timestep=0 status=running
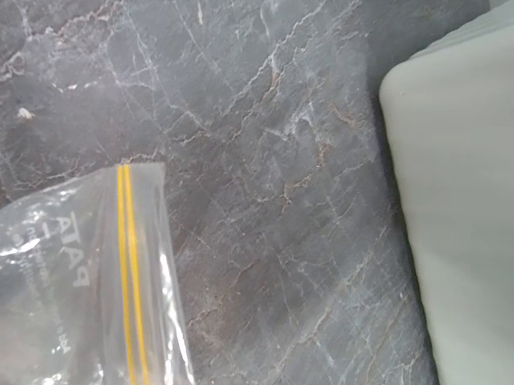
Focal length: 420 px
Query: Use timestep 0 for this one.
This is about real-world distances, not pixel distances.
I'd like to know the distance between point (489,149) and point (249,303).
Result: 130 mm
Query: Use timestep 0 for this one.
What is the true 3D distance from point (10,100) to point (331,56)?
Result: About 167 mm, straight-line.
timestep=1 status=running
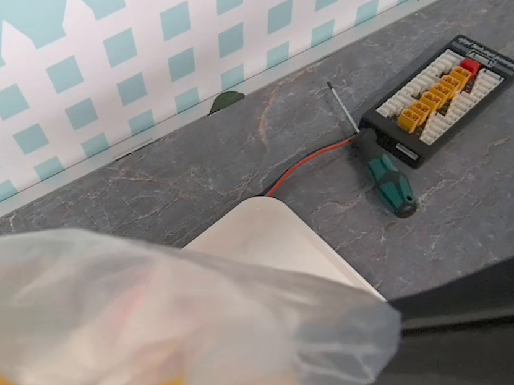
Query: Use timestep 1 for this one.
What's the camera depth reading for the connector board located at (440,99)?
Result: Approximately 457 mm.
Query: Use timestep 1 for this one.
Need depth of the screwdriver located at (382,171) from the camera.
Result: Around 415 mm.
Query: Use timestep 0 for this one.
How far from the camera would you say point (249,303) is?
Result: Point (249,303) sits about 197 mm away.
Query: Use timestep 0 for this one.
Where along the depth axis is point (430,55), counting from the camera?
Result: I'd estimate 245 mm.
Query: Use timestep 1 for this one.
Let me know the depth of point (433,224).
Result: Approximately 415 mm.
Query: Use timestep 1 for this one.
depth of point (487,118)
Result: I'd estimate 480 mm.
